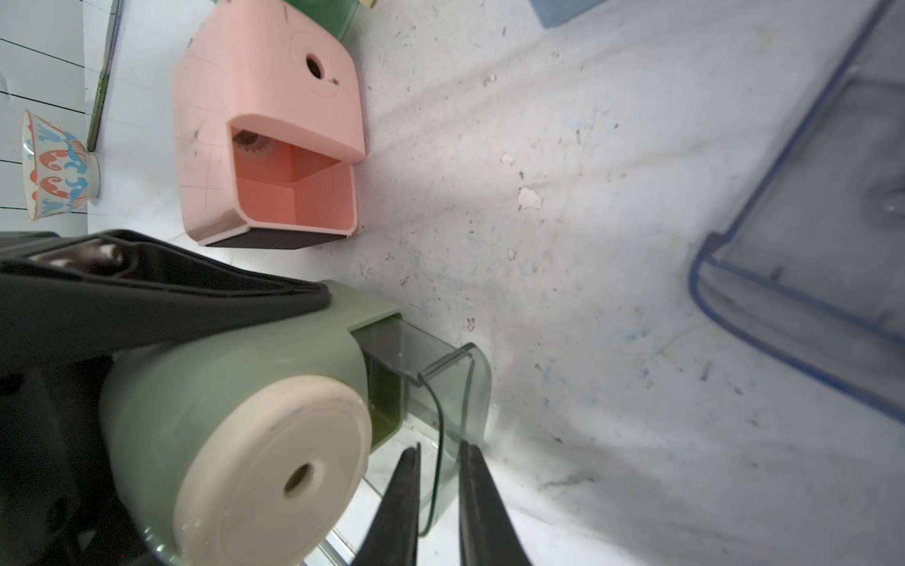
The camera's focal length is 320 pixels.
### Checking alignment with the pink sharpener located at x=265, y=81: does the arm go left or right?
left

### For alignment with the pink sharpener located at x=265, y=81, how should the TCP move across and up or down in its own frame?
left: 5.9 cm, then up: 9.7 cm

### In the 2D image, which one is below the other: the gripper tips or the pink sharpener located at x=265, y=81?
the gripper tips

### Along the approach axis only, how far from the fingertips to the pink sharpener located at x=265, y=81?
6.0 cm

